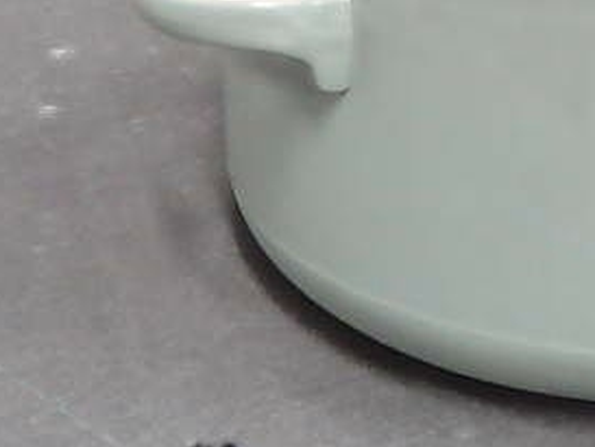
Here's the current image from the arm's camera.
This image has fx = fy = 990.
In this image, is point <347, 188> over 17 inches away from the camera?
no

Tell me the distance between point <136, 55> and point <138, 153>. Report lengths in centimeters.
11.1 centimeters

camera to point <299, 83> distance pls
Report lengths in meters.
0.263 meters

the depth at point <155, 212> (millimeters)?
395 millimeters

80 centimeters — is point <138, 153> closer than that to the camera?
yes

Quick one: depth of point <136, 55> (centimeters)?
53.2 centimeters

